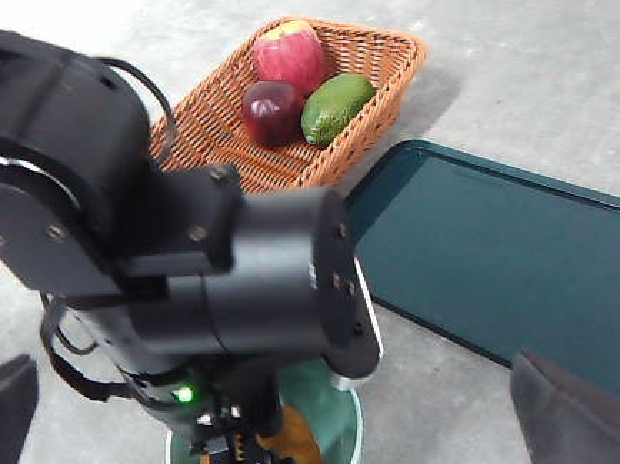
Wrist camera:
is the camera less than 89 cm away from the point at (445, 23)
yes
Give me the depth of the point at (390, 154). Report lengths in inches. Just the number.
23.2
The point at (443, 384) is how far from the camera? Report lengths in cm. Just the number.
43.5
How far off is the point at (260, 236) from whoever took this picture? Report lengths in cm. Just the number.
22.1
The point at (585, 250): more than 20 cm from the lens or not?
yes
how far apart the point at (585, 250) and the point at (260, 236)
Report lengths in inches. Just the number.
13.1
